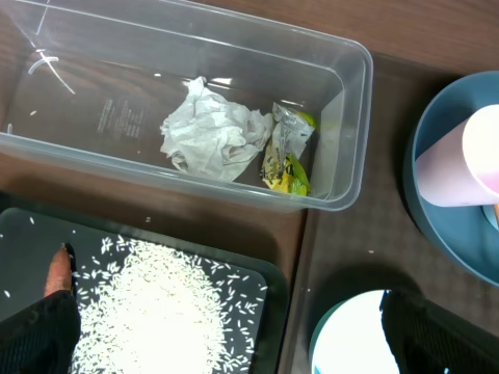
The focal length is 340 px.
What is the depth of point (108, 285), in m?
0.291
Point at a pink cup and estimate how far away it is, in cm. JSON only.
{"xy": [490, 165], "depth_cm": 27.7}
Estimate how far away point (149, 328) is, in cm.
28.6
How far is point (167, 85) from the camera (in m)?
0.336
